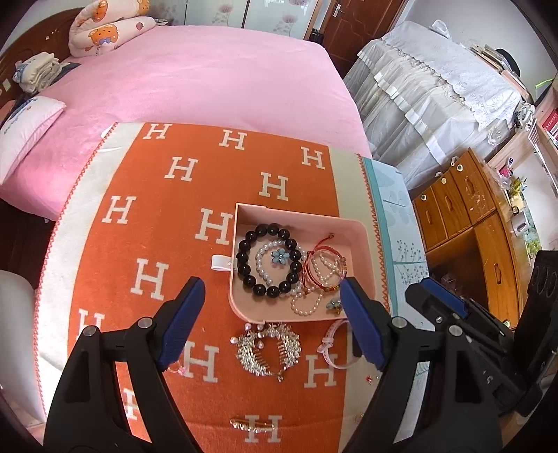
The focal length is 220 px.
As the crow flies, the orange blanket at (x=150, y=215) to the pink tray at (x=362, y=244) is 29.9 centimetres.
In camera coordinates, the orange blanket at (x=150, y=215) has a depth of 26.3 centimetres.
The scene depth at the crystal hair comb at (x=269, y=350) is 22.0 centimetres.
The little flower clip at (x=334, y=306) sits 25.0 centimetres from the camera.
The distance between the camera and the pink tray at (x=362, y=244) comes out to 28.1 centimetres.
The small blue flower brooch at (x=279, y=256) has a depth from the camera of 26.6 centimetres.
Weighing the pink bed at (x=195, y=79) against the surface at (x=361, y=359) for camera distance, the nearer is the surface at (x=361, y=359).
